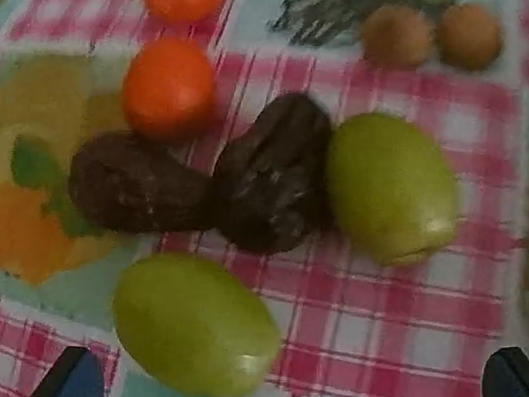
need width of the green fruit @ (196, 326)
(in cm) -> Maybe 5.1 cm.
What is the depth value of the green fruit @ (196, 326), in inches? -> About 5.3 in from the camera.
